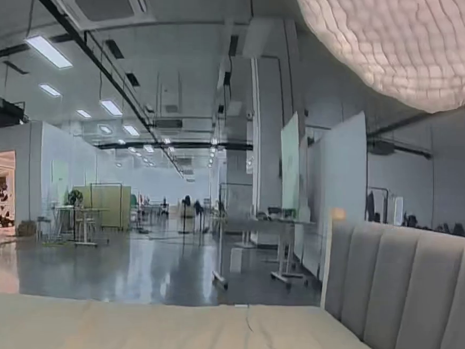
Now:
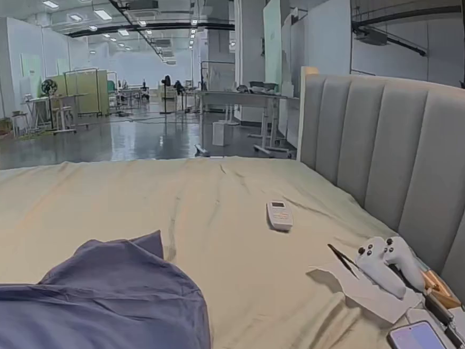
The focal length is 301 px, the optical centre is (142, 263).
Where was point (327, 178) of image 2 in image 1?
[354, 332]
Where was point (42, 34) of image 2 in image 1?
[73, 142]
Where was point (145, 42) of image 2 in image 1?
[167, 159]
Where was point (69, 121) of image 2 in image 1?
[91, 234]
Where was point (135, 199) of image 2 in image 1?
out of view
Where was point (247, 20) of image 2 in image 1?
[265, 141]
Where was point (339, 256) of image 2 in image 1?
out of view
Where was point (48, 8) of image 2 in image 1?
[81, 117]
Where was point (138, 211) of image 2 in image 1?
out of view
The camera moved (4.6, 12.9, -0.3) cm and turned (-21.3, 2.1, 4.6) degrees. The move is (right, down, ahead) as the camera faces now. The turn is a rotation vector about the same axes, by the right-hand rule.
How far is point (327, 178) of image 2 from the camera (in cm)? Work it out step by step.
In image 1: (354, 332)
Lens distortion: too large to triangulate
Depth by eye: about 82.7 cm
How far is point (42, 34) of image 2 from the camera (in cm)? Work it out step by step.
In image 1: (73, 142)
Lens distortion: too large to triangulate
Depth by eye: about 611.7 cm
